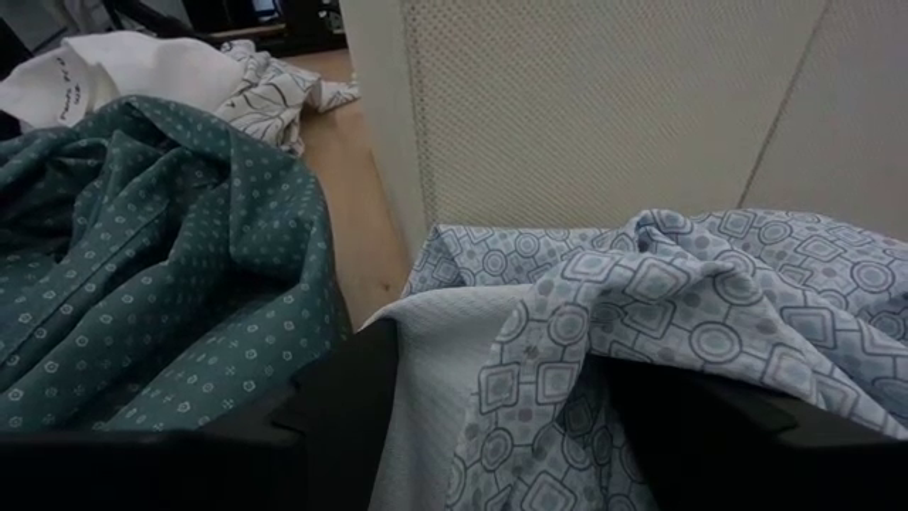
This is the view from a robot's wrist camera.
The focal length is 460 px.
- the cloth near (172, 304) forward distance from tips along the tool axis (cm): 6.9
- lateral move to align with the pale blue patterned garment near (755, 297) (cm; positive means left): -3.5
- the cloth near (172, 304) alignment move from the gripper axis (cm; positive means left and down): (12.6, 2.6)
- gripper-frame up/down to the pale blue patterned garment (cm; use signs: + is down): -2.5
